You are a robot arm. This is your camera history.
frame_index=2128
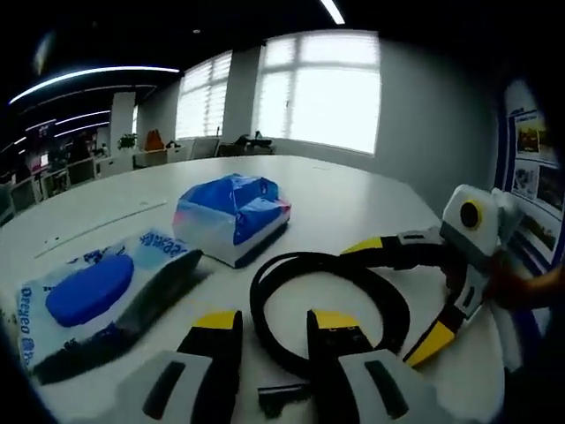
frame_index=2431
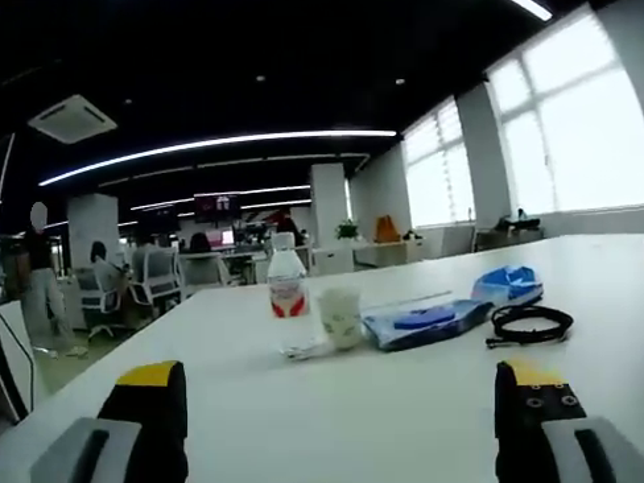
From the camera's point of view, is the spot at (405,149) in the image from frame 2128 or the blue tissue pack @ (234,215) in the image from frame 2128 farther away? the spot at (405,149) in the image from frame 2128
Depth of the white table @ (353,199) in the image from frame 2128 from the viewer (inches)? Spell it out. nineteen inches
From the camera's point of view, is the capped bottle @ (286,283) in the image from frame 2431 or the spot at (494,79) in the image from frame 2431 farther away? the spot at (494,79) in the image from frame 2431
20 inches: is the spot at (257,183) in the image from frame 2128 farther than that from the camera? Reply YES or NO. NO
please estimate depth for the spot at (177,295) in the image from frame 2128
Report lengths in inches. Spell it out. five inches
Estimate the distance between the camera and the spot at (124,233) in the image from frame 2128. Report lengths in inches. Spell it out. eight inches
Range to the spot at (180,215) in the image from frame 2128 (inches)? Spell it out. eight inches
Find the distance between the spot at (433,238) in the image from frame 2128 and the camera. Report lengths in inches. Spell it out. six inches
